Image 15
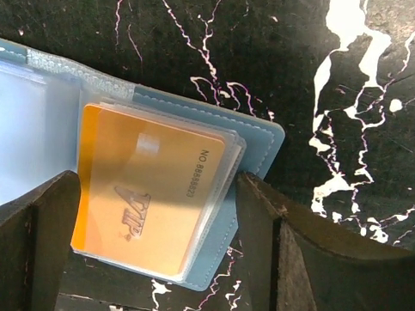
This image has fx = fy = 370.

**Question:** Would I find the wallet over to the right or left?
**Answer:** Left

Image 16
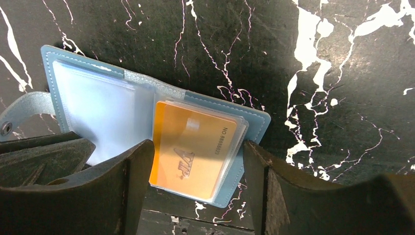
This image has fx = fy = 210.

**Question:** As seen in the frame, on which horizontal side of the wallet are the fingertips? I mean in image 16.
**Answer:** Right

